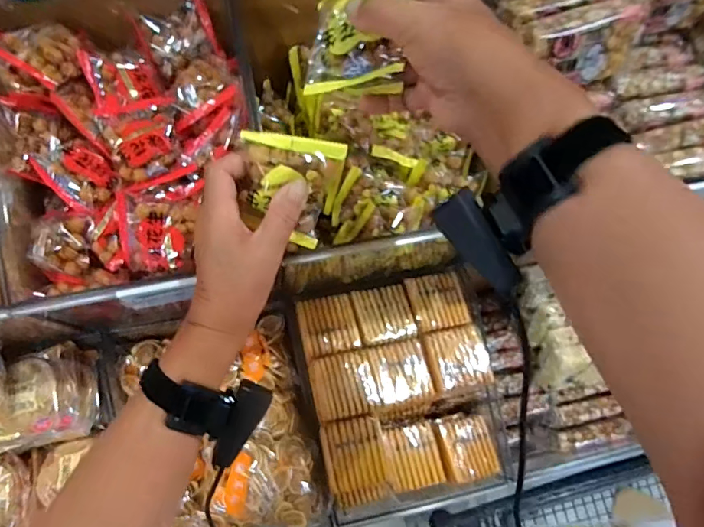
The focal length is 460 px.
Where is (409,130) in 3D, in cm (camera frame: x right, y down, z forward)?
(5.6, -13.5, 49.2)

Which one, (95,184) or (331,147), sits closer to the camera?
(331,147)

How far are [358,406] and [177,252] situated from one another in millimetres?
289

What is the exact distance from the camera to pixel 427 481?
0.575 metres

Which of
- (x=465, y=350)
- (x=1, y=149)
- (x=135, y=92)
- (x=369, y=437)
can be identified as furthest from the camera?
(x=465, y=350)

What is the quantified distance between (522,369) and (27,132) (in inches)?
27.75

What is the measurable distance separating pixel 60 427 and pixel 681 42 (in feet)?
2.643

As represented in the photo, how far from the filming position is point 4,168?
1.329ft

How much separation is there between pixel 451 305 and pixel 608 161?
1.266 feet

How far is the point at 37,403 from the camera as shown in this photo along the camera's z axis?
488 mm

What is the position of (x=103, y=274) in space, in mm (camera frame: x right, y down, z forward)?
(-238, 11, 418)

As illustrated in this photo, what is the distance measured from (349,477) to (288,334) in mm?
202

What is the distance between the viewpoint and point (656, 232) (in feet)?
0.760

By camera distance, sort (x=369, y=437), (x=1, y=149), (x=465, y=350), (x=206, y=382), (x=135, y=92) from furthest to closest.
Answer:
(x=465, y=350) → (x=369, y=437) → (x=135, y=92) → (x=1, y=149) → (x=206, y=382)

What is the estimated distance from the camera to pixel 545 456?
0.873 m

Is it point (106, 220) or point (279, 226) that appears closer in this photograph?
point (279, 226)

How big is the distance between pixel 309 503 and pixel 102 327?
1.127 feet

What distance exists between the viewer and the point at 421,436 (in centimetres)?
59.5

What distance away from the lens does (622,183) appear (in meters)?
0.241

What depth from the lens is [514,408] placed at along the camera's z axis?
689 mm

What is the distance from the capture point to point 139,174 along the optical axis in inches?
17.14

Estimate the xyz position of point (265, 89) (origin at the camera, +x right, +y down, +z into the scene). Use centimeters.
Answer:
(-11.2, -21.8, 59.0)

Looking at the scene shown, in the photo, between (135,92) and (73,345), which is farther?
(73,345)
